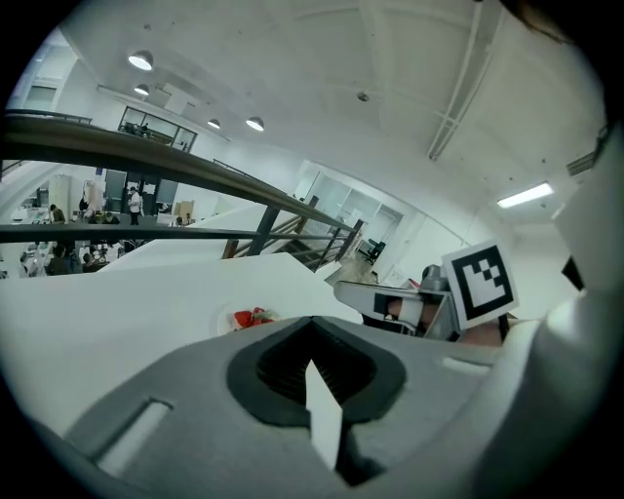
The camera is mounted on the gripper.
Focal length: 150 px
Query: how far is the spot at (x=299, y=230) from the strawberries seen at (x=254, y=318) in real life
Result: 379 cm.
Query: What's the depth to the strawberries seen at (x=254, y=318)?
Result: 27 cm.
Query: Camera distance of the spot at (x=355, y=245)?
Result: 505 cm.
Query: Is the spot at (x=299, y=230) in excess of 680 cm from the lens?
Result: No.
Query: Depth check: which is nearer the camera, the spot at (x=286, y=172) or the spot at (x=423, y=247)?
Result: The spot at (x=423, y=247).
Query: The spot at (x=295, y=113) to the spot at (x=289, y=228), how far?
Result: 360 cm.
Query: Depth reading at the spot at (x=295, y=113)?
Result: 357 cm.
